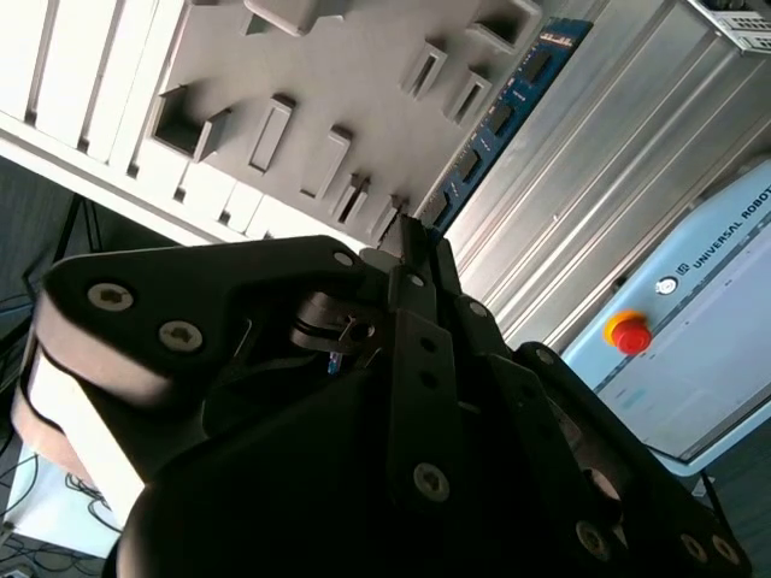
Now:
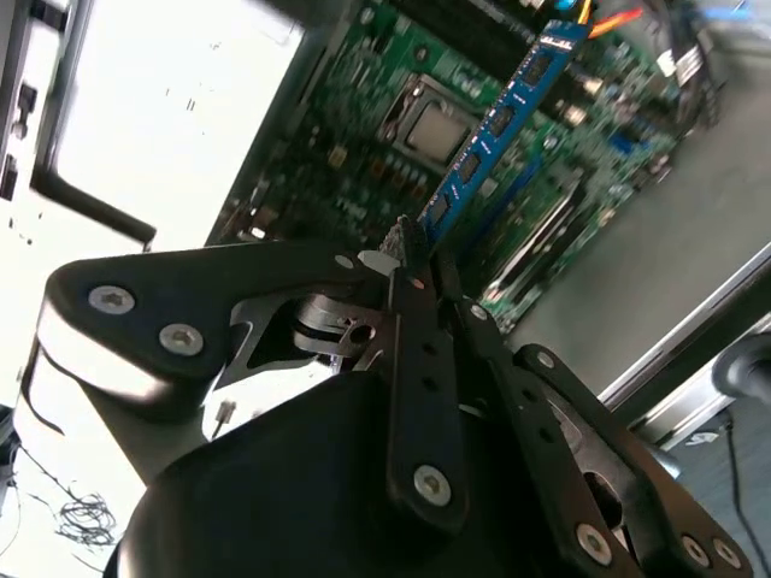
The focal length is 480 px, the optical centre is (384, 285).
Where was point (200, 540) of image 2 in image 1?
on the gripper
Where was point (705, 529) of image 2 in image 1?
on the gripper
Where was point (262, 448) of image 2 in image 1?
on the gripper
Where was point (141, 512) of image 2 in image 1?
on the gripper
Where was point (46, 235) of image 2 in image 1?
out of view
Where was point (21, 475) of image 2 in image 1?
hidden
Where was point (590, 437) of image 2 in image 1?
on the gripper
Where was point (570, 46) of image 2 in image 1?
moved
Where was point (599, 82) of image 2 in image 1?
out of view
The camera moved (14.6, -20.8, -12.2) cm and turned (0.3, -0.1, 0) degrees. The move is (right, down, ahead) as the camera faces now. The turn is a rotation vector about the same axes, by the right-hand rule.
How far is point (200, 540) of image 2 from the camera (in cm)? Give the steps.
Same point in image 1: it moves with the camera, so can't triangulate
Depth by eye ~ 5.4 cm
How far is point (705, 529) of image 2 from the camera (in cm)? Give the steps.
Same point in image 1: it moves with the camera, so can't triangulate
Depth by eye ~ 8.7 cm
